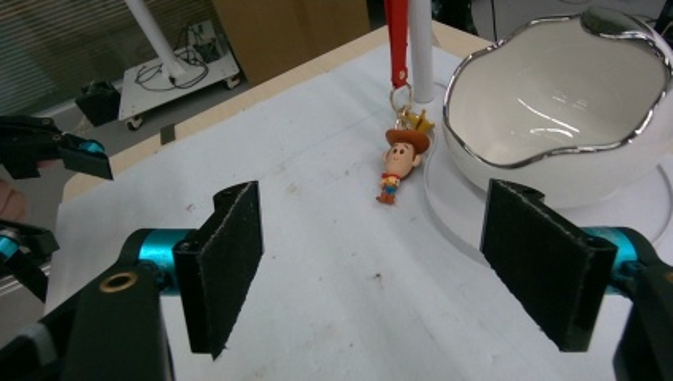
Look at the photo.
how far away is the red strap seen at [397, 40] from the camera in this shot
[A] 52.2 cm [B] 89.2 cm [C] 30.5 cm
C
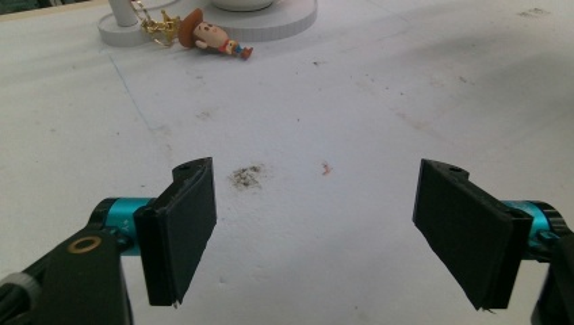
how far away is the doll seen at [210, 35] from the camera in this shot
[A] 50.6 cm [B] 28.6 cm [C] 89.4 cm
B
